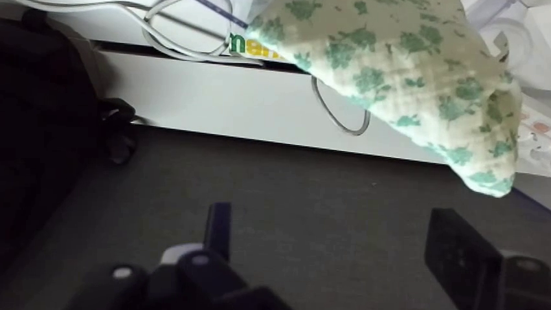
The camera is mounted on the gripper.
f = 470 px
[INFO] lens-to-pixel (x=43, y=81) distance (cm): 71.1
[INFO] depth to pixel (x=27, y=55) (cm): 69.0
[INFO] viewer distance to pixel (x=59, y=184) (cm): 69.5
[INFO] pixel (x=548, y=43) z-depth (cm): 66.1
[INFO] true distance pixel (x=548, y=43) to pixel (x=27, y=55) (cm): 72.9
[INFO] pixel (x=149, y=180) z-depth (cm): 81.9
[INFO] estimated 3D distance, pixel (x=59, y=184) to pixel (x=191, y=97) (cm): 25.6
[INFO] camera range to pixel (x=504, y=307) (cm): 9.8
